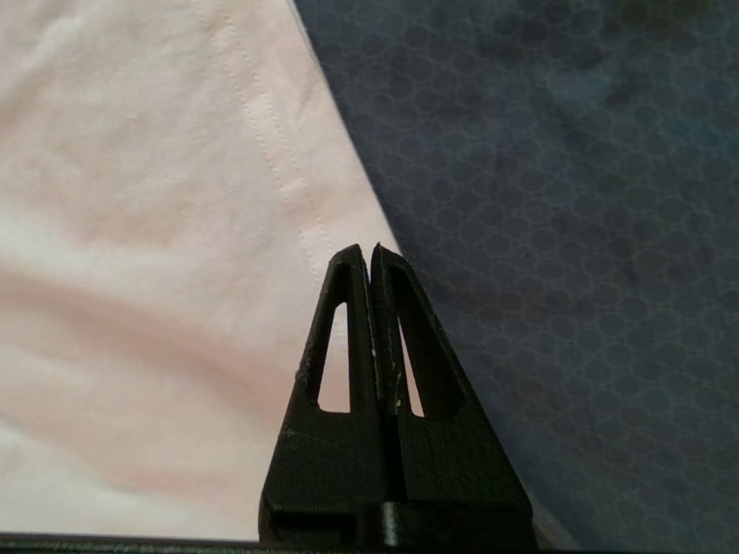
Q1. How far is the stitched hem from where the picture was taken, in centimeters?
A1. 14.5 centimetres

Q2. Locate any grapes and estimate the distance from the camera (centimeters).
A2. I don't see the grapes anywhere in the frame.

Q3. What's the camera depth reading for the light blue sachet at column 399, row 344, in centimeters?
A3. I can't see the light blue sachet here.

